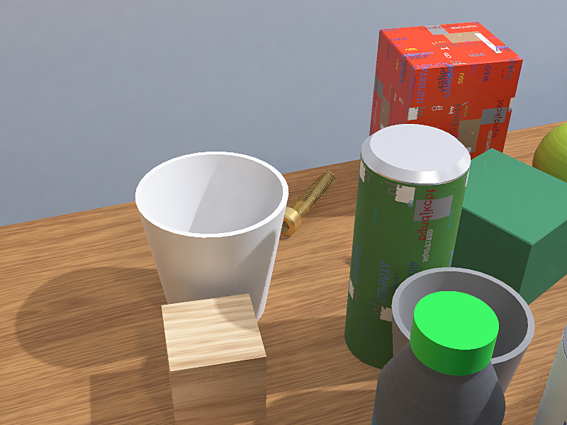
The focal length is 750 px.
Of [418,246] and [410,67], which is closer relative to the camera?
[418,246]

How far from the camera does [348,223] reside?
1.755ft

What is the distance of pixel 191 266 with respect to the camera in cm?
39.8

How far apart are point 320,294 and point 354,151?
44.7cm

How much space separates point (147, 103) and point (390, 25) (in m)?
0.278

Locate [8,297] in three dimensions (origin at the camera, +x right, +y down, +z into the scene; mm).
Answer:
(-172, 53, 465)

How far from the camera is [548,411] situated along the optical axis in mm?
269

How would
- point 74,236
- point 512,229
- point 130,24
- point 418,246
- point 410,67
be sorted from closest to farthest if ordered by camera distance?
1. point 418,246
2. point 512,229
3. point 410,67
4. point 74,236
5. point 130,24

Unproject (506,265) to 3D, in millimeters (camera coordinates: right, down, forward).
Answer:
(133, 32, 444)

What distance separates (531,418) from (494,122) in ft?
0.691

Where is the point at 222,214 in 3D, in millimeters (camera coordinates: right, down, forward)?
(-38, 1, 466)

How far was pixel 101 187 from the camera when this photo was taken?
0.802 meters

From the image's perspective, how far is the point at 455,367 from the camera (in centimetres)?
26.0

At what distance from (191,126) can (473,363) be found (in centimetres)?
58.2

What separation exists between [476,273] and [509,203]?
0.103m

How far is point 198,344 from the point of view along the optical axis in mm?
371

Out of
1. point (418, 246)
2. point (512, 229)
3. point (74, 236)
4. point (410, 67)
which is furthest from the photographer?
point (74, 236)

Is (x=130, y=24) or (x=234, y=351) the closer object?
(x=234, y=351)

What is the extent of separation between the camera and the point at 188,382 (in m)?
0.364

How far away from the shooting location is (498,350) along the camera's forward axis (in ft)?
1.219

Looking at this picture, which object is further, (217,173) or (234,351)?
(217,173)

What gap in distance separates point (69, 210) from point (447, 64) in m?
0.474

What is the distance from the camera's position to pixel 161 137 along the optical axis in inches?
31.23
